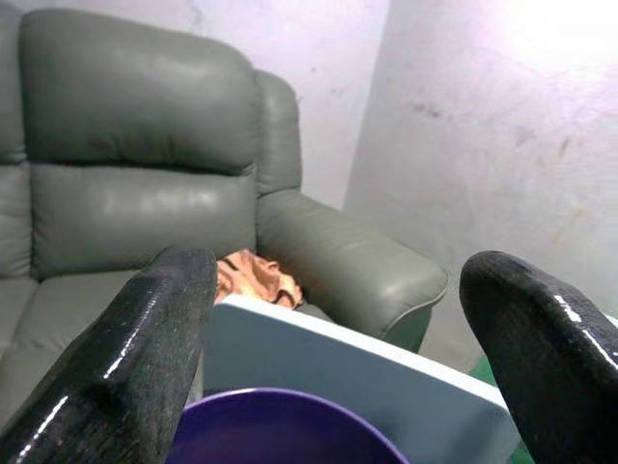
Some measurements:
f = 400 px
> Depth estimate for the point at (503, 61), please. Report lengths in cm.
99.7
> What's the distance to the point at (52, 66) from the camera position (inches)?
32.2
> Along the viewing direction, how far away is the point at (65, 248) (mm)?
838
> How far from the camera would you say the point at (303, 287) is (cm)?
88.8
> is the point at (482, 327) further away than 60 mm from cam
yes
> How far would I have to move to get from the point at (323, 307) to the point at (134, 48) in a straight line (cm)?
71.3
